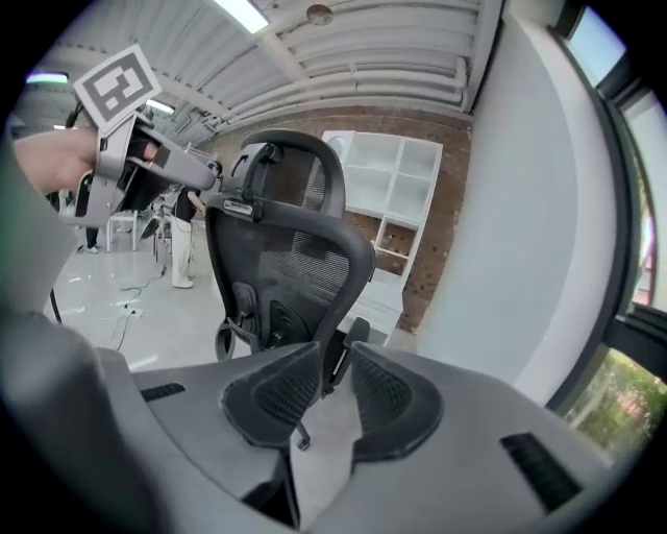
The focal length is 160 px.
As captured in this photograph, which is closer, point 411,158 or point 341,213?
point 341,213

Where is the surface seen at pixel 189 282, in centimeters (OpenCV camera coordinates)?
(-185.6, 22.7, 156.4)

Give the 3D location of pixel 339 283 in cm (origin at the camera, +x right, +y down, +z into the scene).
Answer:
(0.5, 3.6, 29.5)

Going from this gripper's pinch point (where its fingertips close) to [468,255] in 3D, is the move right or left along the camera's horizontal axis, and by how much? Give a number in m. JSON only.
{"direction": "right", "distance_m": 0.826}

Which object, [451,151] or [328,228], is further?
[451,151]

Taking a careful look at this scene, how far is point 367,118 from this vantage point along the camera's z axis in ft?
4.39

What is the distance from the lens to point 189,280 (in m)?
1.65

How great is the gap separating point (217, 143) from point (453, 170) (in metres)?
4.19

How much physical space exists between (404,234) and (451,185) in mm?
633

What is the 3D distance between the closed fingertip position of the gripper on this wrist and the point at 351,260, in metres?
0.16

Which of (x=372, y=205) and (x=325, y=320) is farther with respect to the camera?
(x=372, y=205)

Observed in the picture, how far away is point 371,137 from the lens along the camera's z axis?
1083mm

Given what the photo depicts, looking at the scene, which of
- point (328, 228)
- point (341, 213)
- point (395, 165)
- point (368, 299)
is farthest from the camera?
point (395, 165)

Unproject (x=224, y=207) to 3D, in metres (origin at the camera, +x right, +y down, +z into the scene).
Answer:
(-0.228, -0.117, 0.274)

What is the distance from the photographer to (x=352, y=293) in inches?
10.98

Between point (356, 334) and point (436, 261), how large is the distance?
1.06m

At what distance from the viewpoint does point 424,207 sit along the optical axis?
102.4 cm

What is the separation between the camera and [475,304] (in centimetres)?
58.0

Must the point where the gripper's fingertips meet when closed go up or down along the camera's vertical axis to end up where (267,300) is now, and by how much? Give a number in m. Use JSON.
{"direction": "down", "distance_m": 0.051}

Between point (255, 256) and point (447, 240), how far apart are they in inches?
56.70

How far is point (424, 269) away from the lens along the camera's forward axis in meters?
1.29

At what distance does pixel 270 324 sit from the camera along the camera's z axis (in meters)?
0.45

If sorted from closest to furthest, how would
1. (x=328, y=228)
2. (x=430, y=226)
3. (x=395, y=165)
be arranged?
1. (x=328, y=228)
2. (x=395, y=165)
3. (x=430, y=226)

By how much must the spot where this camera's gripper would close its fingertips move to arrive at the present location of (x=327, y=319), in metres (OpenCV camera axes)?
(-0.011, 0.062, 0.211)

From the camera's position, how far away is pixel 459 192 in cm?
111.8

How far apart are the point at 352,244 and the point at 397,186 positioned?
115.7 cm

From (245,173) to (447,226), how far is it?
1.49 metres
